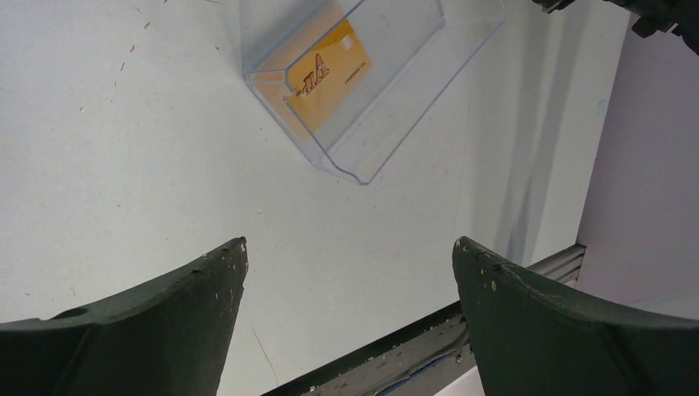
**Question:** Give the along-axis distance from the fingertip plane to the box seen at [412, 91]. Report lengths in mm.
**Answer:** Approx. 211 mm.

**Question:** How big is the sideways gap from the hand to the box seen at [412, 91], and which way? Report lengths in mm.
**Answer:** Close to 59 mm to the right.

